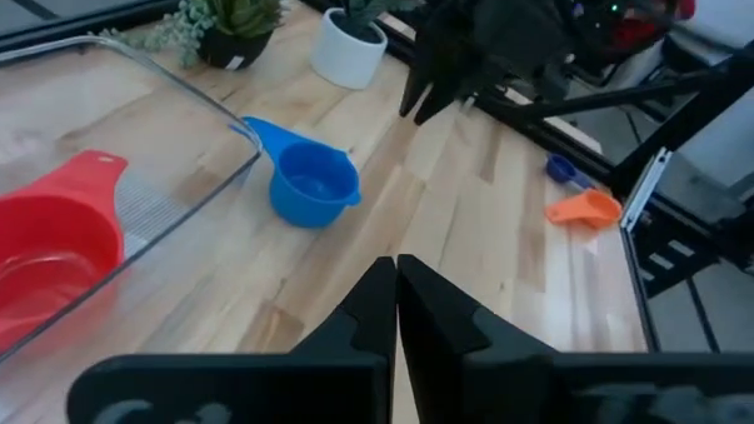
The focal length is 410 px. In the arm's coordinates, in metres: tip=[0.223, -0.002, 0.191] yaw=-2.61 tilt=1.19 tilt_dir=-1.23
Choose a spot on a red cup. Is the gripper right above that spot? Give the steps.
Red cup: pixel (35, 255)
Where the gripper would land: below the picture
Error right in the picture ≈ -0.153 m
Error up in the picture ≈ 0.099 m
Picture right, in the arm's axes = (cos(yaw), sin(yaw)) = (cos(-2.61), sin(-2.61)) = (-0.862, -0.507)
Picture up, in the arm's axes = (-sin(yaw), cos(yaw)) = (0.507, -0.862)
Move = error right × picture right + error up × picture up = -0.153 × (-0.862, -0.507) + 0.099 × (0.507, -0.862) = (0.182, -0.008) m
New position = tip + move = (0.223, -0.002) + (0.182, -0.008) = (0.405, -0.010) m
Distance to move = √(0.182² + (-0.008)²) = 0.182 m
Lined up (within 0.02 m)? 0.182 ≥ 0.02, so no
